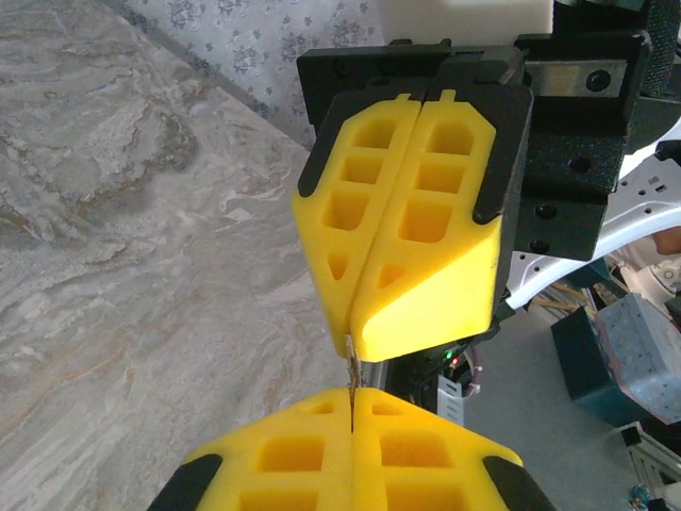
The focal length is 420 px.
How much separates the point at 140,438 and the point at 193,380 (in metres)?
0.060

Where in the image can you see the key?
[350, 372]

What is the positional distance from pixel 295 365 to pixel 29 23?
510 mm

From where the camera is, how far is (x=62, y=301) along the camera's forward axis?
329mm

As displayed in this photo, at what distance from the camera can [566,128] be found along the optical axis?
122 millimetres

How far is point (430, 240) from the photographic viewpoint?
9.6 centimetres

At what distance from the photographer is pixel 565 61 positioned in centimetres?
11.4

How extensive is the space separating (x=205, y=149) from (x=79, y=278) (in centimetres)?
25.1

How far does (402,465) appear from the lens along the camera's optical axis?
0.073 m

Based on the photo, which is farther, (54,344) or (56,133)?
(56,133)

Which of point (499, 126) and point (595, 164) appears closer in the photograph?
point (499, 126)

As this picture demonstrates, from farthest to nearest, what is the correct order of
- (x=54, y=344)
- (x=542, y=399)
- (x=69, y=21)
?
(x=542, y=399) → (x=69, y=21) → (x=54, y=344)

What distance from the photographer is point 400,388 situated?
479 millimetres

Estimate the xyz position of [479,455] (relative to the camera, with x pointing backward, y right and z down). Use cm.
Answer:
(-6.3, 2.0, 3.0)

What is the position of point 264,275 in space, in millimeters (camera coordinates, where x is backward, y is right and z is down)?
(-469, -91, 21)

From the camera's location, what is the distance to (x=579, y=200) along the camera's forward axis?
12.8 centimetres

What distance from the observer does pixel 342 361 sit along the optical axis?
458mm

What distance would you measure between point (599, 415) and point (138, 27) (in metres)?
1.008
